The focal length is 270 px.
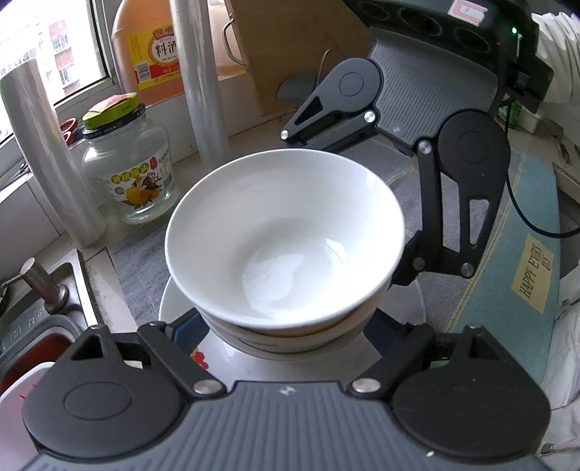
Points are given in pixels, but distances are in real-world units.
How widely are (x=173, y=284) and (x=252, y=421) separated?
0.16 meters

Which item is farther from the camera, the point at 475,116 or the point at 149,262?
the point at 149,262

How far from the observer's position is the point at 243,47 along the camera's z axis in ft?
1.01

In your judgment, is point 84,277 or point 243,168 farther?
point 84,277

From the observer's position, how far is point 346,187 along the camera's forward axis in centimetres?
14.4

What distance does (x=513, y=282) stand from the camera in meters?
0.20

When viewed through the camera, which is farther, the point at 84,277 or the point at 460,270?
the point at 84,277

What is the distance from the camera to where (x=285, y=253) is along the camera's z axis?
156 mm

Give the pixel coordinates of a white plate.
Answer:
(413,304)

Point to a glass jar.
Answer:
(127, 174)

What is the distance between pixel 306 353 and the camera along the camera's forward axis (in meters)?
0.10

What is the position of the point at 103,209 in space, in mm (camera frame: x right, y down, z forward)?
(-261, -48, 318)

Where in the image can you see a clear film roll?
[47,159]

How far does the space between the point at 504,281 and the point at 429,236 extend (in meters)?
0.17

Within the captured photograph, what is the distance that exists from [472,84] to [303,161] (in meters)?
0.11

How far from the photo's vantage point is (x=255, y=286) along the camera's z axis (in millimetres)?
144

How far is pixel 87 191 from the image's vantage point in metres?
0.26

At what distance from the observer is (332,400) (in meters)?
0.05

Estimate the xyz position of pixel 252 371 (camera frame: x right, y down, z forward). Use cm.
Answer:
(-2.2, 8.4, 16.2)

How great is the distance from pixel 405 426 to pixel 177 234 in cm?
11.7
